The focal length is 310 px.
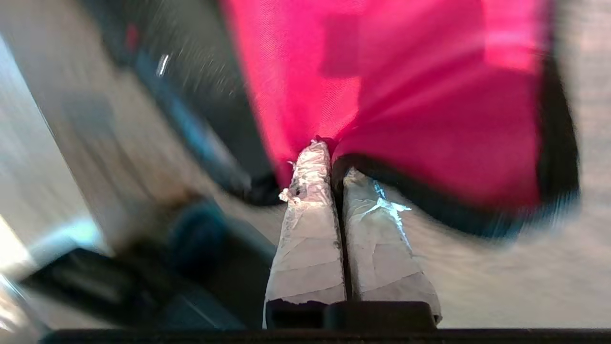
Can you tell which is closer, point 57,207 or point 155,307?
point 155,307

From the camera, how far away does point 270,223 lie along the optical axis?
49.8cm

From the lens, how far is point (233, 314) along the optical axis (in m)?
0.36

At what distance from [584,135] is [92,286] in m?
0.54

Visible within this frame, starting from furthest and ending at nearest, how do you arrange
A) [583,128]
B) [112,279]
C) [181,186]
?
[181,186] → [112,279] → [583,128]

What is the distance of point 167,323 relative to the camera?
1.072 feet

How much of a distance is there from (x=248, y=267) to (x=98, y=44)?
0.38 metres

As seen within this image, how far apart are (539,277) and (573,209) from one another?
10.9 centimetres

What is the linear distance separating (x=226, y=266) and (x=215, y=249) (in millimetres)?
47

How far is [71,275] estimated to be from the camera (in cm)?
38.3

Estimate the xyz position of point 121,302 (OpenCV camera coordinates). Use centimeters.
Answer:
(-20.9, 14.4, 34.6)

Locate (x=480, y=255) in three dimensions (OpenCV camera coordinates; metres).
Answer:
(0.220, 0.103, 0.388)

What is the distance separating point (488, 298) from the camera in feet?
1.38

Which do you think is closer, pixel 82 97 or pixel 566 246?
pixel 566 246

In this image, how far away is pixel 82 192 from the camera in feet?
2.18

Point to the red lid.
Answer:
[429,95]

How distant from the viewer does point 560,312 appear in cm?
38.9

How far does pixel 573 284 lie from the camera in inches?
14.23
